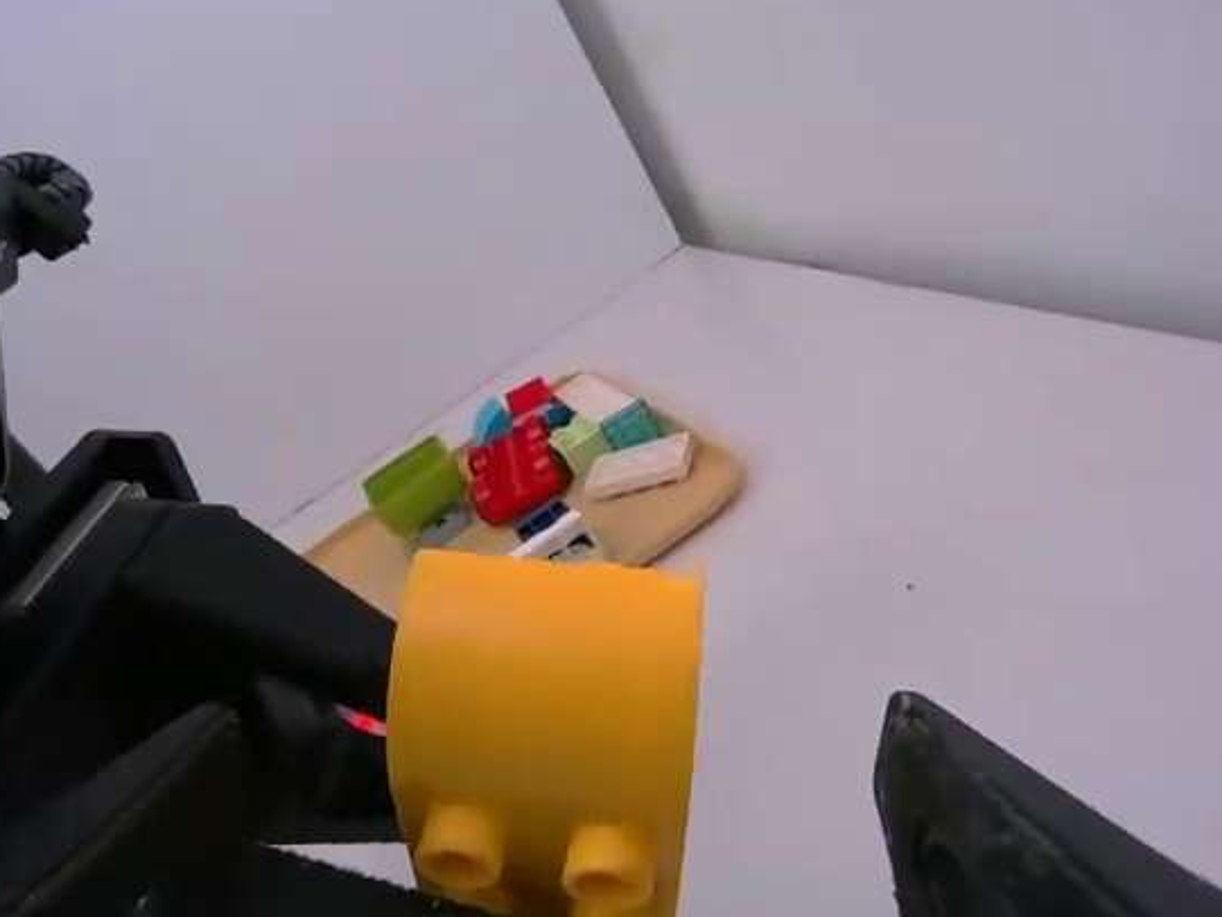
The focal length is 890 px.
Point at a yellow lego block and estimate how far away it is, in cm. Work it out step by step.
Pixel: (545, 680)
Endpoints: (387, 740), (692, 763)
Size in the image = √((692 - 387)² + (763 - 740)²) = 306 px
Actual size ≈ 3.2 cm
Depth = focal length × actual size / size in the image = 890 × 3.2 / 306 = 9.3 cm
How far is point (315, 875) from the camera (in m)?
0.097
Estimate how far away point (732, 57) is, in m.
0.632
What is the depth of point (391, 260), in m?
0.754
